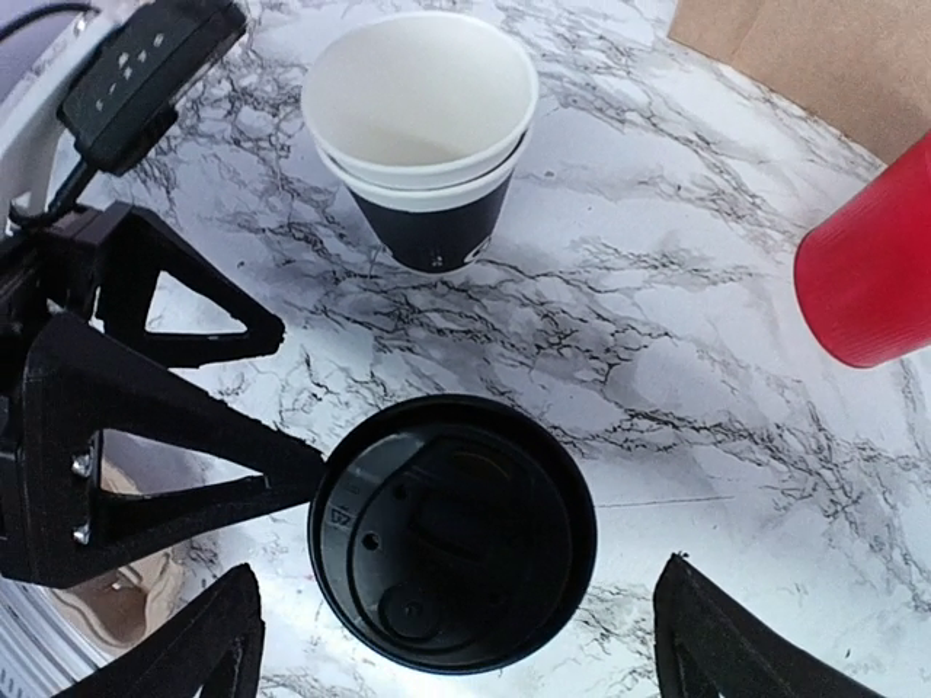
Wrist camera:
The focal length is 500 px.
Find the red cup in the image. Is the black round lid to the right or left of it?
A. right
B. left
B

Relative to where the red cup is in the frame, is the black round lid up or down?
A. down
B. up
A

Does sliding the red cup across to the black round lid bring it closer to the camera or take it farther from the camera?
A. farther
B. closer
B

